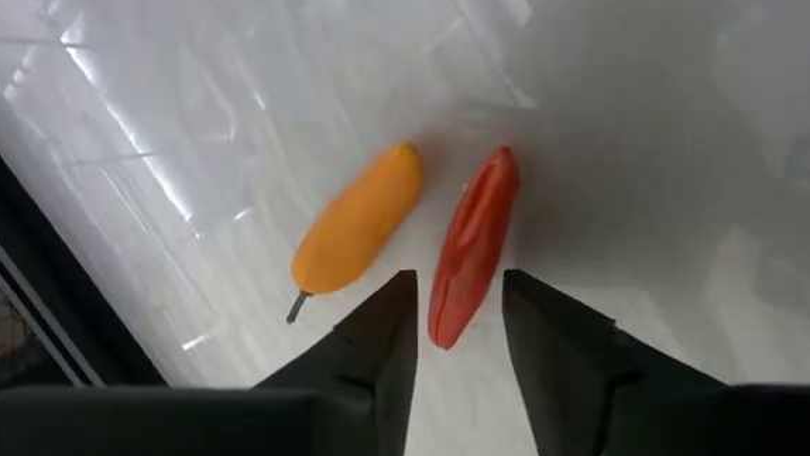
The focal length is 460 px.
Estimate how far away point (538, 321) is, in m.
0.092
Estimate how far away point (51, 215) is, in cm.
18.0
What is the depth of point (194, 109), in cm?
13.4
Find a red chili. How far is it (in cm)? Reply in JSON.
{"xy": [473, 247], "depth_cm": 10.2}
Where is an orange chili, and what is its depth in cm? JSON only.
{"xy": [356, 218], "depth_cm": 11.4}
